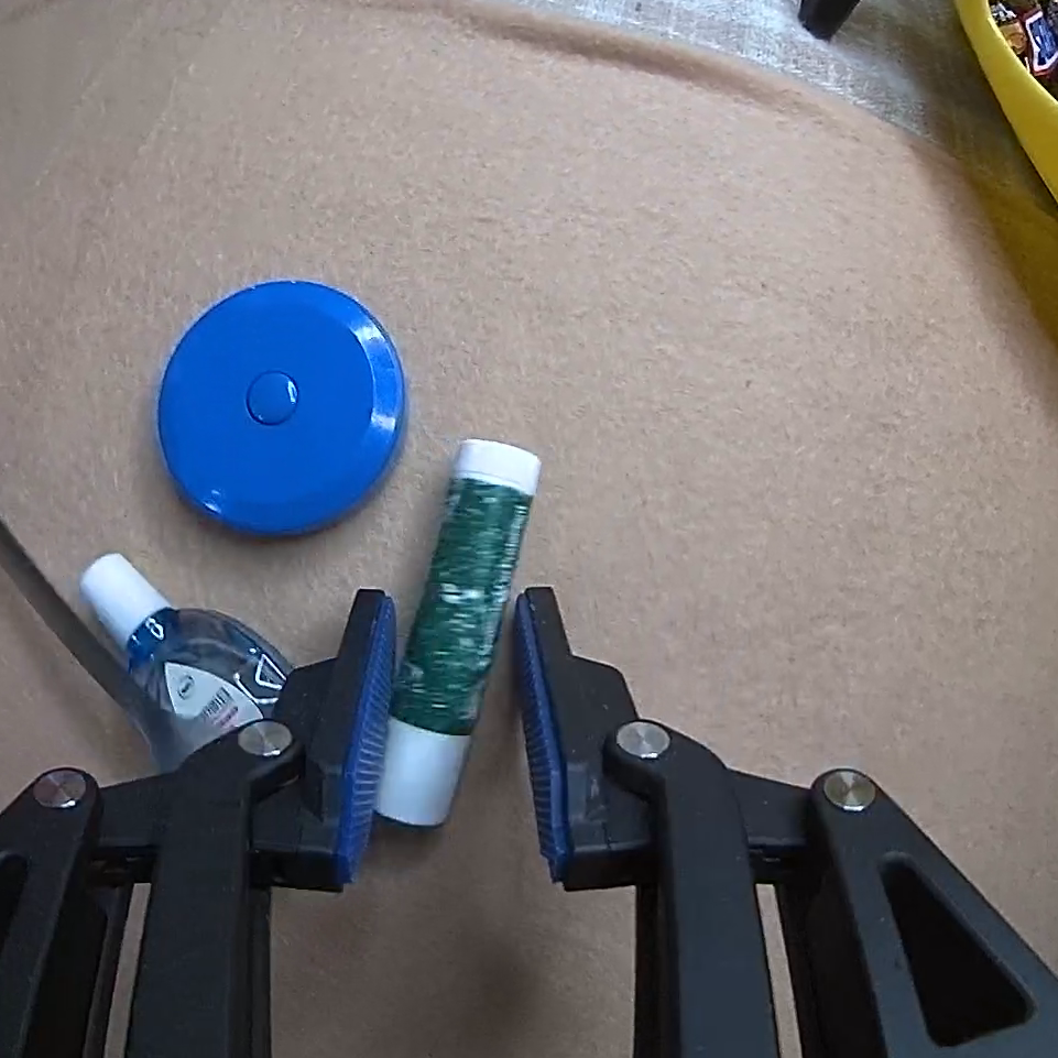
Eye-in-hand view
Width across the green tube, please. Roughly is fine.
15mm

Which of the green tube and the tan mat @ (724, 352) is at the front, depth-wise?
the green tube

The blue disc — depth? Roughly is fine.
123mm

